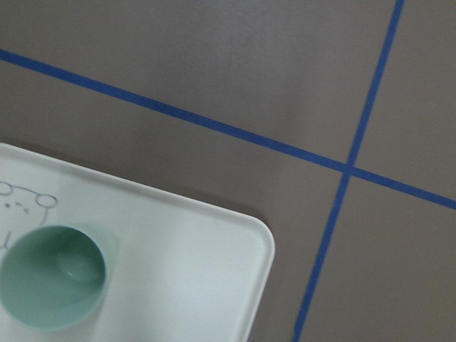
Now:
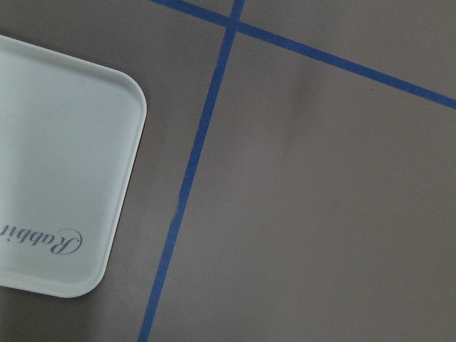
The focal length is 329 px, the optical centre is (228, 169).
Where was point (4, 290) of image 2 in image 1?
out of view
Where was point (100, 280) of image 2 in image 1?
out of view
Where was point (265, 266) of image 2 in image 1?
out of view
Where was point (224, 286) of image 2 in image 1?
out of view
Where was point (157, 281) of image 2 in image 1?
out of view
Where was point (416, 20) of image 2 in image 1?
out of view
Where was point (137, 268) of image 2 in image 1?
out of view
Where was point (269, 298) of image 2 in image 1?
out of view
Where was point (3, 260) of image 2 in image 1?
out of view
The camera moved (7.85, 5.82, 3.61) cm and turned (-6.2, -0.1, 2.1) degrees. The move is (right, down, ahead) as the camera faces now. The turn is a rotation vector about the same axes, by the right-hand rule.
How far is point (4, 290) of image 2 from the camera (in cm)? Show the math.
Match in image 1: out of view, so can't triangulate
Depth ~ 32.3 cm
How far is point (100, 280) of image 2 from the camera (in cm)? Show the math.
Match in image 1: out of view, so can't triangulate
Depth ~ 32.9 cm
